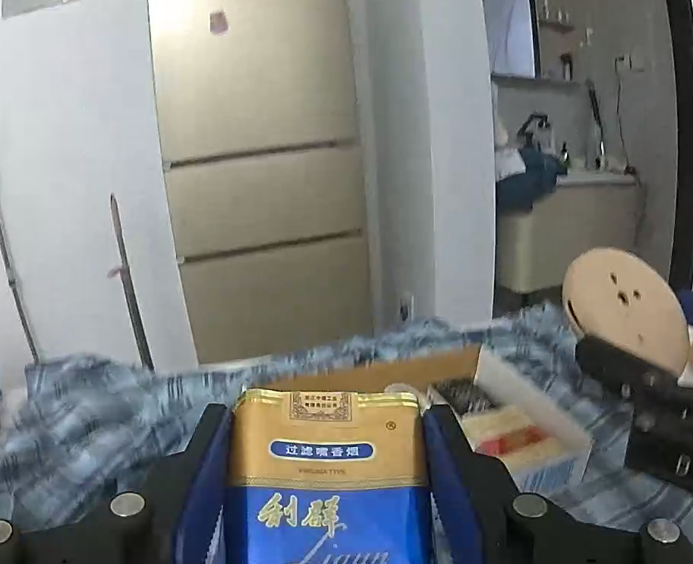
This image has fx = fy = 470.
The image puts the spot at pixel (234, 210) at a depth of 1.16 meters.
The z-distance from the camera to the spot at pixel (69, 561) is 0.06 meters.
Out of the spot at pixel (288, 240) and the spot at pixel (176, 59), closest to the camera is the spot at pixel (176, 59).
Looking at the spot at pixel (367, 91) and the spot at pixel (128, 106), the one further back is the spot at pixel (367, 91).
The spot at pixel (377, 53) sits 1.58 meters from the camera.
